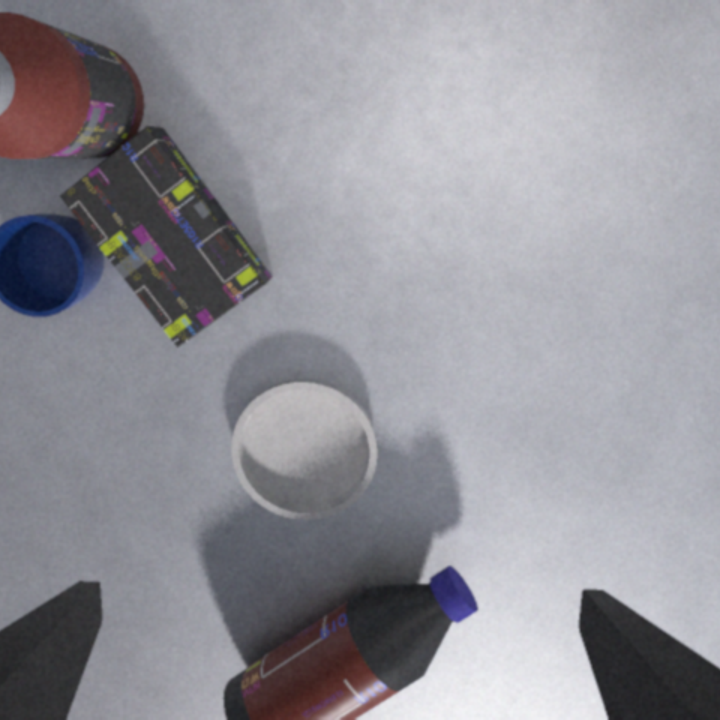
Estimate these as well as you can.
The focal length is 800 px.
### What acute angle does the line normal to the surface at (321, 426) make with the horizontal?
90°

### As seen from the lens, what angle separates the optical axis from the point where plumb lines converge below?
15°

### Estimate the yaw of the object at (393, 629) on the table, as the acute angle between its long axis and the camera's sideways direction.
37°

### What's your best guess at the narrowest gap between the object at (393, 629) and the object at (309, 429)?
0.048 metres

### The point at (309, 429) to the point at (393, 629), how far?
0.122 metres

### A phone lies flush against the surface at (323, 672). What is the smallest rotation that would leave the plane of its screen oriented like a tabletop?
32°

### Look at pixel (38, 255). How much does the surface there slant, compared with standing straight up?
90°

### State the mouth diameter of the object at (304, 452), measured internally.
0.076 metres

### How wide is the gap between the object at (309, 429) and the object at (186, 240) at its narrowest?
0.050 metres

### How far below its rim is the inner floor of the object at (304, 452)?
0.010 metres

